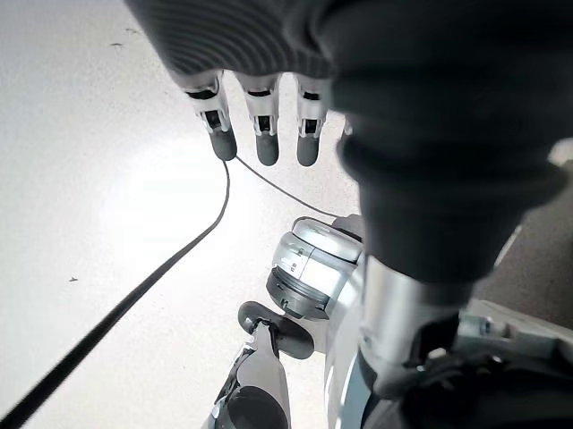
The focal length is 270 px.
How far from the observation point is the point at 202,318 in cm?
67.0

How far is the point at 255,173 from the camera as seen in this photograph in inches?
24.93

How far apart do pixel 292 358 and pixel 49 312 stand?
64.7cm

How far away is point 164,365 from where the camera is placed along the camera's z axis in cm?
69.1

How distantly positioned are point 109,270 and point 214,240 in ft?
0.939

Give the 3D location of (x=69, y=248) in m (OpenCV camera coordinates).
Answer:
(-0.548, 0.031, 0.714)

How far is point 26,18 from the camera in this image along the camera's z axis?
697mm

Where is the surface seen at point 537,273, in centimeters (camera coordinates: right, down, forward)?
(56.6, 8.1, 62.7)

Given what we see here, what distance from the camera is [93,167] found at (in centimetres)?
69.0

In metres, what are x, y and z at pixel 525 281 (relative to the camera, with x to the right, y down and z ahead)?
(0.543, 0.099, 0.630)

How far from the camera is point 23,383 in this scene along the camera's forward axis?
76.1 cm

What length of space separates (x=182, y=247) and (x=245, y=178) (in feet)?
0.742

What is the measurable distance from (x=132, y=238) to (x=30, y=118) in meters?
0.409

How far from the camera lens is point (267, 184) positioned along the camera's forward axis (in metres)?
0.631

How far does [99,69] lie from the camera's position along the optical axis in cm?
67.3

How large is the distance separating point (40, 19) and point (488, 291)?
1262 millimetres

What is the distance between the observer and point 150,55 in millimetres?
650

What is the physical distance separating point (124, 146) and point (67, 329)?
1.635 feet
